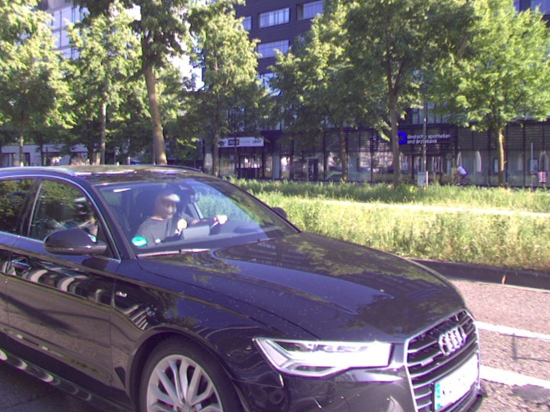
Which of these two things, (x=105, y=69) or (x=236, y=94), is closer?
(x=236, y=94)

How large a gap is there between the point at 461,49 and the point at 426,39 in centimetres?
128

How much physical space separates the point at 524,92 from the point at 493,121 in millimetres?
3049

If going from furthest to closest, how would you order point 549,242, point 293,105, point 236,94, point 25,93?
point 25,93, point 293,105, point 236,94, point 549,242

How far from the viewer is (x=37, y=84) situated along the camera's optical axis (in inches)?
1570

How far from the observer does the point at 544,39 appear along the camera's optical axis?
29032 millimetres

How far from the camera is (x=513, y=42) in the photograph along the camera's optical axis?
91.7 ft

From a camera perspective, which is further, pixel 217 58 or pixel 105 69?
pixel 105 69

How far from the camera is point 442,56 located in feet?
66.5

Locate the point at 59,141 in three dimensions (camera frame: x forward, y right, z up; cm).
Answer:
(5648, -2189, 639)

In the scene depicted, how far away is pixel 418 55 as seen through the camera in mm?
19667

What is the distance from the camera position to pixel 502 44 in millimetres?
26881

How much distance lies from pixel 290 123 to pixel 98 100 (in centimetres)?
1245

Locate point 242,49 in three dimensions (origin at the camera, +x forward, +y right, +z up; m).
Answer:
(26.77, -1.56, 7.38)

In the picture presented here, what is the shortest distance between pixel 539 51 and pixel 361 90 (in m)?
12.5

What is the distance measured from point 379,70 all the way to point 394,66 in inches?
123

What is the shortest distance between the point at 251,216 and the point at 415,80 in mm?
17098

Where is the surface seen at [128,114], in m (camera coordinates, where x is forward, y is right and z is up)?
(36.60, -9.67, 5.92)

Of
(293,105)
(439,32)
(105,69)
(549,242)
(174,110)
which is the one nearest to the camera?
(549,242)

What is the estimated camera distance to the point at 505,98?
98.0ft

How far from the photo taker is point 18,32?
17.7m

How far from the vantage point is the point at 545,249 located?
7.04 m
